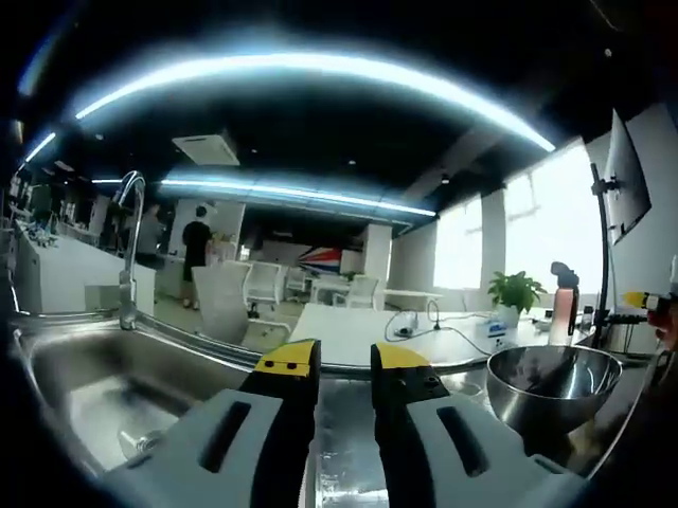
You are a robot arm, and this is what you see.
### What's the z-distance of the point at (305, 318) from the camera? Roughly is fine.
101 cm

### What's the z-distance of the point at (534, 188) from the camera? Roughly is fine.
247 cm

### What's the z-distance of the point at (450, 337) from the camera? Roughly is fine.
82 cm

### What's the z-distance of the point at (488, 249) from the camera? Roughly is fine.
339 cm

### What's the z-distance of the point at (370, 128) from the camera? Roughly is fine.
271 cm

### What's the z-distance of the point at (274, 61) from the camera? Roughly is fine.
157 cm

